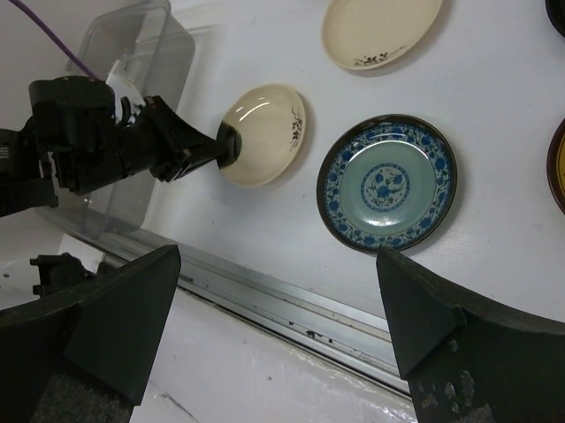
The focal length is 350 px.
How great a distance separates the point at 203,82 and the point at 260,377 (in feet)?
1.57

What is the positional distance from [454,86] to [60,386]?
39.2 centimetres

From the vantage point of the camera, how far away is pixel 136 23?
2.181ft

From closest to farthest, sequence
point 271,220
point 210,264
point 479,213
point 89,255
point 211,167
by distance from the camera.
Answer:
point 479,213 → point 271,220 → point 210,264 → point 211,167 → point 89,255

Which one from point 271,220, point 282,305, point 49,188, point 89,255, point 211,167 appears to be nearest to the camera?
point 49,188

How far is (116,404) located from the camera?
0.323ft

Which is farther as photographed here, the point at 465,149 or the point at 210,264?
the point at 210,264

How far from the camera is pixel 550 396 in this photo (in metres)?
0.05

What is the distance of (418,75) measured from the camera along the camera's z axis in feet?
1.23

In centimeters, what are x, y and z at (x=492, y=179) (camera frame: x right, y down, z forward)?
(19.4, -2.9, 31.3)

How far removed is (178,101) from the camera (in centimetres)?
62.8

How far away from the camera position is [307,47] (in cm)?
47.9

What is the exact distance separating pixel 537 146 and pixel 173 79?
1.826 feet

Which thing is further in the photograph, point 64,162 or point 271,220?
point 271,220

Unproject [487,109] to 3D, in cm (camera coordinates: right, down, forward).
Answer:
(19.7, -9.8, 32.6)

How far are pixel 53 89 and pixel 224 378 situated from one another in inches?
14.82

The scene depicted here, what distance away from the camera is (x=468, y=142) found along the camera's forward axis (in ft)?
1.09

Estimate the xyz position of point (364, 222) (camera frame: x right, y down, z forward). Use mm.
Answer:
(90, 12, 377)

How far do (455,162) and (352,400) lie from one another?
255 millimetres

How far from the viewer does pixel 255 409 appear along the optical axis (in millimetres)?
412

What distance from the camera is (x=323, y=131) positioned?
1.430 ft

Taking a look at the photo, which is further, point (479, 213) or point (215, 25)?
point (215, 25)

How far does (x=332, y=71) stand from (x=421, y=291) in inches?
15.92
